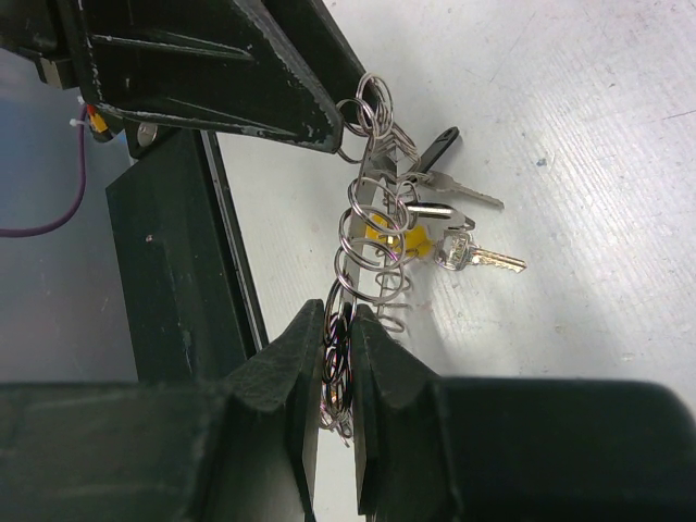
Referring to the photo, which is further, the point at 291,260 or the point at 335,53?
the point at 291,260

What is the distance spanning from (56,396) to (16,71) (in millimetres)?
791

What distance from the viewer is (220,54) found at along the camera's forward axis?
13.1 cm

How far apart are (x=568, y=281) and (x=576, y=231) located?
0.090ft

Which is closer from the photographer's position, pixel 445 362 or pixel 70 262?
pixel 445 362

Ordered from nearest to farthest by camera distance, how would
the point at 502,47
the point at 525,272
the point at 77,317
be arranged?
the point at 525,272 < the point at 502,47 < the point at 77,317

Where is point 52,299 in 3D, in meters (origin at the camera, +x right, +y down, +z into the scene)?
(-0.339, 0.046, 0.490)

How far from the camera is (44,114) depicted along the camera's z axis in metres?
0.552

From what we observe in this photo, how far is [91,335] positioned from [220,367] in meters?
0.188

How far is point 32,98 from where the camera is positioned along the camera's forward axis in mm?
578

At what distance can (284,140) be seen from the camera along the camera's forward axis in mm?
140

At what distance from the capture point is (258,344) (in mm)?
336

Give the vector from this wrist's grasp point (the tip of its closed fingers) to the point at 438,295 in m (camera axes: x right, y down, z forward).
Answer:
(0.060, 0.003, 0.115)

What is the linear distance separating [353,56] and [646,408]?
14.6 centimetres

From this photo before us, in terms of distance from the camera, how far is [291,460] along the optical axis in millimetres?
62

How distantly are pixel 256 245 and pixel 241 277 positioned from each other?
1.19 inches

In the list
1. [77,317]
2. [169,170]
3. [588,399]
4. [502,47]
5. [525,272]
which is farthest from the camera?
[77,317]

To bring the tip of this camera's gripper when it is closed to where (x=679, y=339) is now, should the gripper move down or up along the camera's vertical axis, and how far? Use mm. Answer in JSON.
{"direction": "down", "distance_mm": 20}

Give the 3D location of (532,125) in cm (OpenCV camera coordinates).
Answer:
(10.8, -7.8, 24.7)

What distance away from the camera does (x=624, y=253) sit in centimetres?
21.7

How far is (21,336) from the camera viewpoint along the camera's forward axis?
1.693ft

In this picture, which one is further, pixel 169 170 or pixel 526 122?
pixel 169 170

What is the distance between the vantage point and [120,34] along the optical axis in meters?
0.134

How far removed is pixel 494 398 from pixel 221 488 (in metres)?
0.026

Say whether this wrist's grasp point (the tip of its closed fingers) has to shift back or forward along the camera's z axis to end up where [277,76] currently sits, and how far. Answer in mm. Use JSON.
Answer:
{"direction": "back", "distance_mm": 21}

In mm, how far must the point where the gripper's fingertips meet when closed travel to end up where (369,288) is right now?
143

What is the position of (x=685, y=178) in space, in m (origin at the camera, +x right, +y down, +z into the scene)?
(0.167, -0.040, 0.208)
